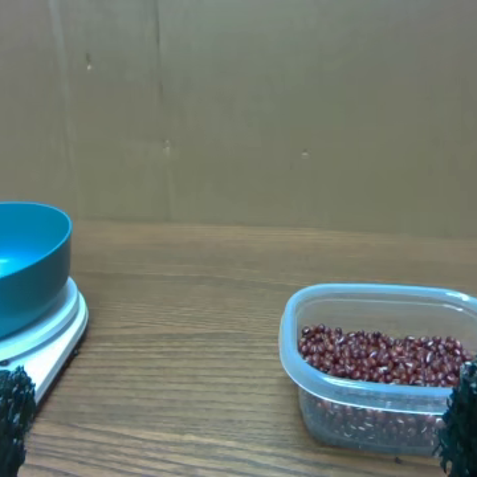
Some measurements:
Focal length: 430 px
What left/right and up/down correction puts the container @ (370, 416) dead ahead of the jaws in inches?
3.0 right / 5.4 down

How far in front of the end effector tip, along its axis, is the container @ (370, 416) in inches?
4.7

